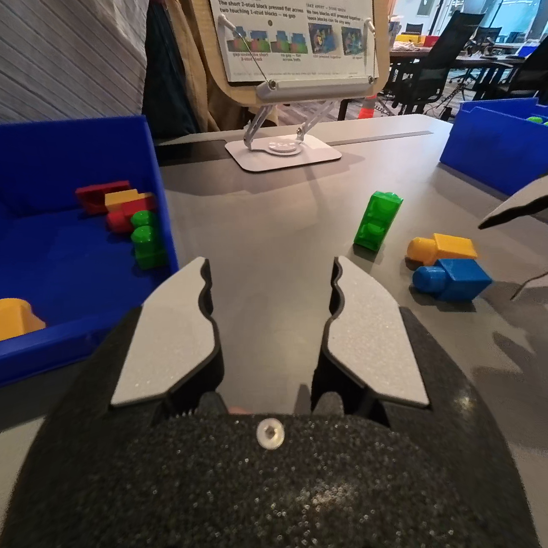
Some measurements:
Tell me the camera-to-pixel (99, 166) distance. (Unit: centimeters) 31.9 cm
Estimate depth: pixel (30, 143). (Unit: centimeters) 28.1 cm
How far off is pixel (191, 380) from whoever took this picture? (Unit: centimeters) 6.4 cm
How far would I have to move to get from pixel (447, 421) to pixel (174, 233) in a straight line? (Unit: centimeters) 31.5 cm
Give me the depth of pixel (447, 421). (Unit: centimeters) 5.5 cm
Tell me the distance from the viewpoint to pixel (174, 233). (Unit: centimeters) 30.3 cm
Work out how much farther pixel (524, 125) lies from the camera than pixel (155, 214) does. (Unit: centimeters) 6.6 cm
